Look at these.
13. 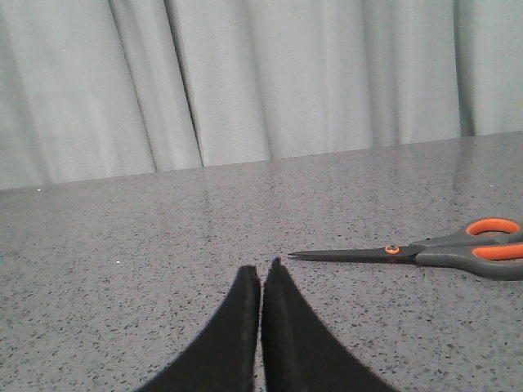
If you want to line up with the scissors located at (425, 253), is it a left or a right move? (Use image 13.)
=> Right
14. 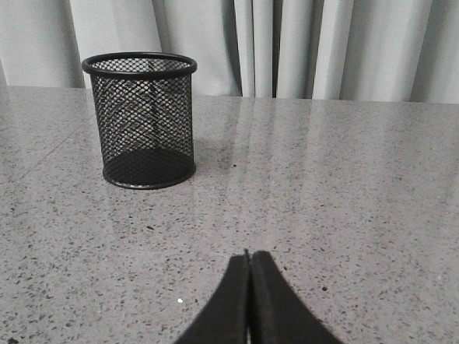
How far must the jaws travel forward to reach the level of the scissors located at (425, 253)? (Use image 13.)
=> 0.163 m
